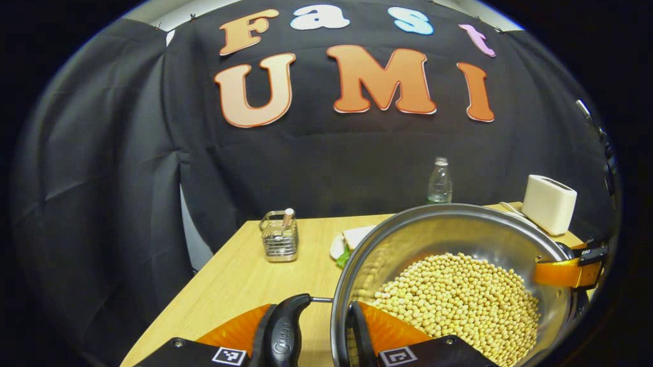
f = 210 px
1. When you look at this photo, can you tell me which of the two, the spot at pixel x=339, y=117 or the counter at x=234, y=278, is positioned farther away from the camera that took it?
The spot at pixel x=339, y=117.
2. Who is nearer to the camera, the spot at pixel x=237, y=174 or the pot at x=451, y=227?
The pot at x=451, y=227, I think.
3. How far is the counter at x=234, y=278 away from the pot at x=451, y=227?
The distance is about 45.2 cm.
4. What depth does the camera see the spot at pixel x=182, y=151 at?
The spot at pixel x=182, y=151 sits about 69.8 cm away.
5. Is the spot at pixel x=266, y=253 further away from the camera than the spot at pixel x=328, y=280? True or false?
true
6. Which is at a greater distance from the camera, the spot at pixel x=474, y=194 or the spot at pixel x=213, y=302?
My answer is the spot at pixel x=474, y=194.
